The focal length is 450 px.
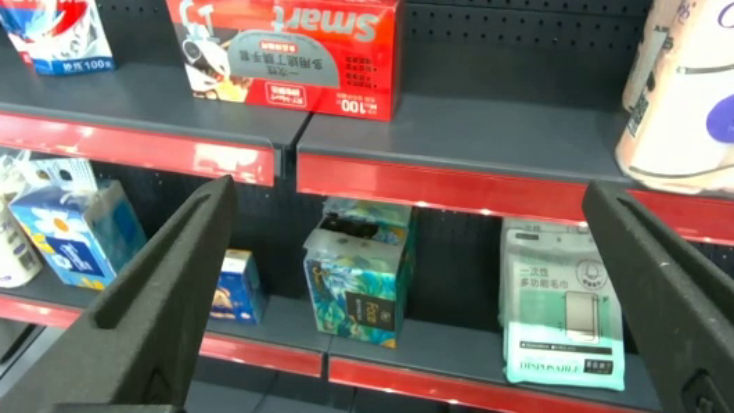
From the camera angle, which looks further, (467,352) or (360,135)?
(467,352)

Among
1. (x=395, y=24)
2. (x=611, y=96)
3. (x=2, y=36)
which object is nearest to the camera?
(x=395, y=24)

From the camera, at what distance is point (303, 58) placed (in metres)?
0.465

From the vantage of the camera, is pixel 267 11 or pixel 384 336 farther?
pixel 384 336

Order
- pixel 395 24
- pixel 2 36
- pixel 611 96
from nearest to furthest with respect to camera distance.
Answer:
pixel 395 24 → pixel 611 96 → pixel 2 36

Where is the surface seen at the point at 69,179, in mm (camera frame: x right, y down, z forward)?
(-437, -40, 683)

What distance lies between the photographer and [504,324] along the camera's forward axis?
2.328ft

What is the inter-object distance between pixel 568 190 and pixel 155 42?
1.838ft

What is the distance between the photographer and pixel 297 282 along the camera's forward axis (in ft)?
2.593

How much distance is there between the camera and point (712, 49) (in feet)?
1.080

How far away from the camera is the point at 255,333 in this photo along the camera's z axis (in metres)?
0.717

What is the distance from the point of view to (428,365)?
694 millimetres

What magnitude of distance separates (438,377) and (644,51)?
501 mm

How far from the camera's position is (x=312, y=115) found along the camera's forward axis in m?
0.510

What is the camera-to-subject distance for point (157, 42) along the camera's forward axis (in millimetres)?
632

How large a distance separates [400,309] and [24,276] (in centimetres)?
63.1

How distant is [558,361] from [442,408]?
14.08 inches

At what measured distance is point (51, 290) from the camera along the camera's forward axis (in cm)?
77.4

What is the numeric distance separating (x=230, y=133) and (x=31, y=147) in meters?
0.234

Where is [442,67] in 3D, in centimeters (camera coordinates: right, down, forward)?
(9.7, -17.8, 58.6)

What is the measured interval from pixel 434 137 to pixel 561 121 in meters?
0.147

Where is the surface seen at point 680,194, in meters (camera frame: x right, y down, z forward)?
(0.282, -0.011, 0.401)

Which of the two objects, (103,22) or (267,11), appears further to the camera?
(103,22)
